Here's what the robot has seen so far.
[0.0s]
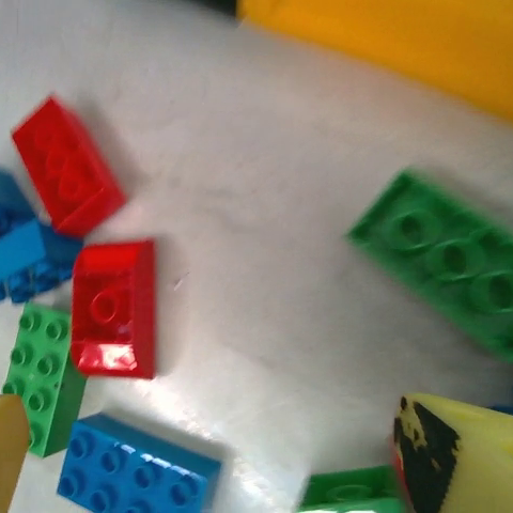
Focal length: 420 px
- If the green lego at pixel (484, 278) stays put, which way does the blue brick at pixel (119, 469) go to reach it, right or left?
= right
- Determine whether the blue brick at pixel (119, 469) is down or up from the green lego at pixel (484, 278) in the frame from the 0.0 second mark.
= down
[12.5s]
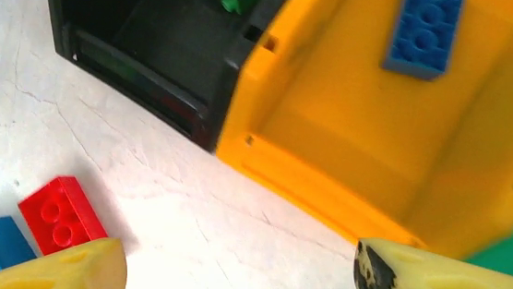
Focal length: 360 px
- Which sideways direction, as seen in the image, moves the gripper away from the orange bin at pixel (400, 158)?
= left
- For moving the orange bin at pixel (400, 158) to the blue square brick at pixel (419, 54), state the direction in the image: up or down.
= up
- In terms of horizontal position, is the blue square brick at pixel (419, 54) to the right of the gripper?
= Yes.
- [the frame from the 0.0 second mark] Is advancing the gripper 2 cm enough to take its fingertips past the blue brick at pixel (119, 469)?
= No.
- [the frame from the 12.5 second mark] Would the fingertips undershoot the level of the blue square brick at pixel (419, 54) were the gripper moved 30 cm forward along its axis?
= No.
